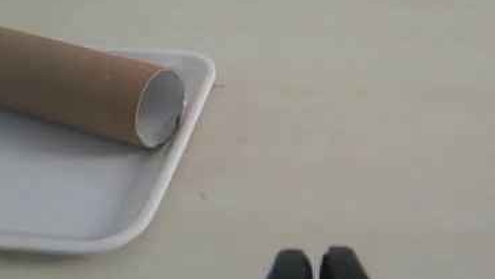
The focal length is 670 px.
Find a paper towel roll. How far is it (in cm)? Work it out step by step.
Position in the image: (116, 97)
Edges: (21, 112), (40, 38)
Size in pixels = sqrt((40 - 21)^2 + (112 - 38)^2) = 76 px
True size ≈ 4.9 cm
Depth = focal length * true size / size in pixels = 670 * 4.9 / 76 = 43.2 cm
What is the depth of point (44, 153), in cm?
42.4
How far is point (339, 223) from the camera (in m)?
0.373
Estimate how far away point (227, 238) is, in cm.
36.4
